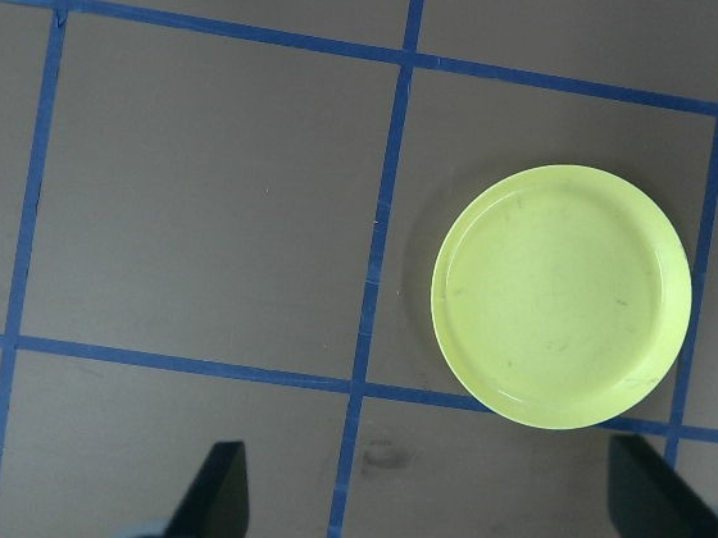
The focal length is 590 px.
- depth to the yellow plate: 0.426 m
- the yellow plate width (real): 0.185 m
